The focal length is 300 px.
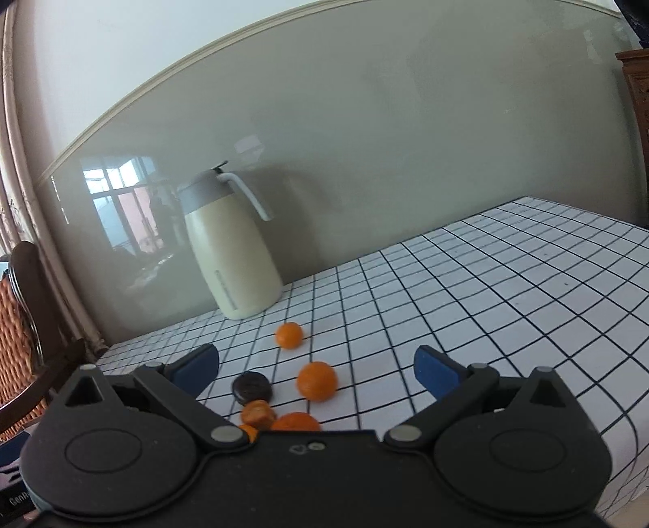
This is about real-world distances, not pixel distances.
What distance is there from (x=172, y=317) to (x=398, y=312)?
0.581 m

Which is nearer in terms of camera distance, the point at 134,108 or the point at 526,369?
the point at 526,369

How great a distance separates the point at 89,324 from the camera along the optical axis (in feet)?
2.299

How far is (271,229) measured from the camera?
0.632 meters

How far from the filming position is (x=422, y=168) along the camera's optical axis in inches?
22.96

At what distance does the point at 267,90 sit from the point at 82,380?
631 mm

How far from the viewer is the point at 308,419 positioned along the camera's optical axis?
0.218m

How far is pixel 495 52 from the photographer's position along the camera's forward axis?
477 mm

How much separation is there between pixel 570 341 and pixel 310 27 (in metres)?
0.702

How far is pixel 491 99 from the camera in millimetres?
520

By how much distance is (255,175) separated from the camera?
0.599m

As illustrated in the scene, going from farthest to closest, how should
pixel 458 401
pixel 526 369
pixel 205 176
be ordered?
pixel 205 176
pixel 526 369
pixel 458 401

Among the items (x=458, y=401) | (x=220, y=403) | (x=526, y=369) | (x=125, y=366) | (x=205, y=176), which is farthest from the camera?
(x=125, y=366)

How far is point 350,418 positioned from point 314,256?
43.8cm

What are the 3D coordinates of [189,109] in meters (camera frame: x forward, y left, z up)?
(0.552, 0.283, 0.366)

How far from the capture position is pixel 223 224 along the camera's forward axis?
0.501 metres

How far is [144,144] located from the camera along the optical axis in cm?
57.5

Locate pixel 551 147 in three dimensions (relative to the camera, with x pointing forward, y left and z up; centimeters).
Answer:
(54.1, -59.1, 32.2)

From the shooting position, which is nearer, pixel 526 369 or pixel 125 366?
pixel 526 369

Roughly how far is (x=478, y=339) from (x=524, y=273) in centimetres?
13.8

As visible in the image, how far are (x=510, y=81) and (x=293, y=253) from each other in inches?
26.50

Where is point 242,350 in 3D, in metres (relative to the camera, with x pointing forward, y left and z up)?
(0.438, 0.113, -0.113)

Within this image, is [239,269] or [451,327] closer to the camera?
[451,327]
